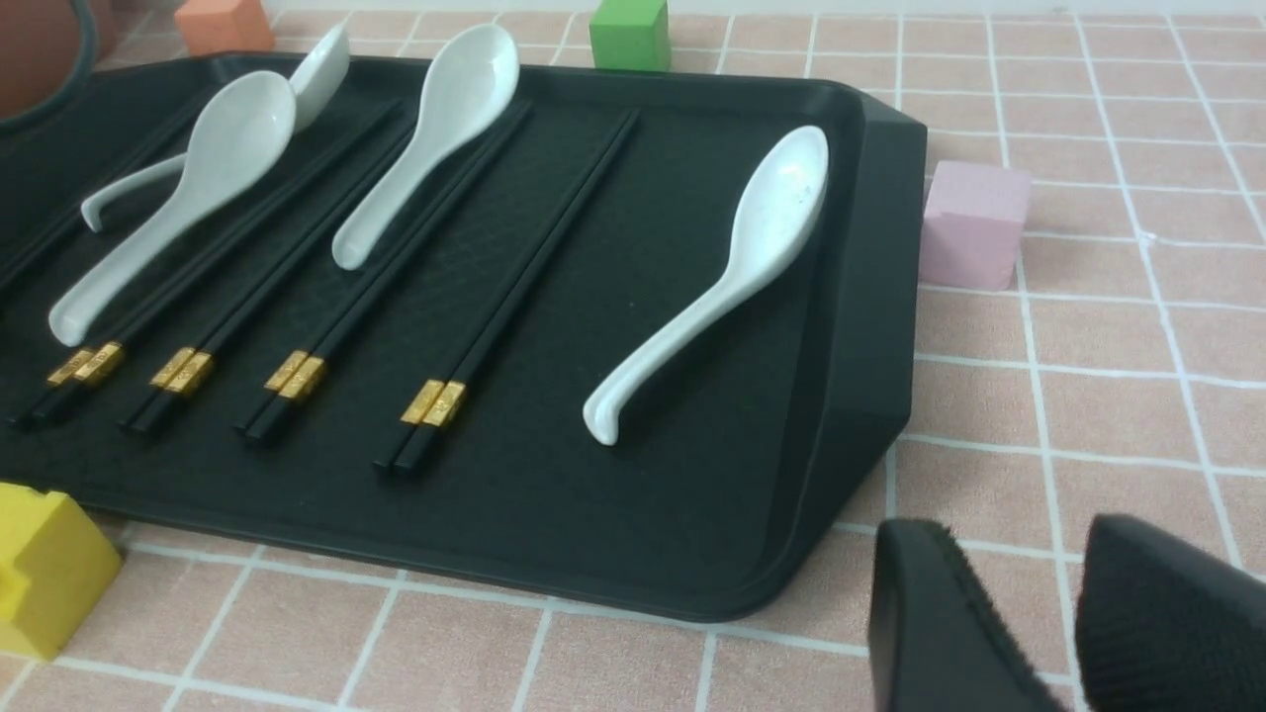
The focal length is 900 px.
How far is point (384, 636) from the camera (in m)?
0.272
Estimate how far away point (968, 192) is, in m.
0.355
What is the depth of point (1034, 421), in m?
0.307
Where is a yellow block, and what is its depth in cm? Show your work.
Pixel: (44, 570)
Endpoints: (61, 492), (61, 650)
Size in the image = 650 - 492 = 158 px
Physical size ≈ 5.0 cm
Depth = focal length · physical size / size in the image = 900 · 5.0 / 158 = 28.5 cm
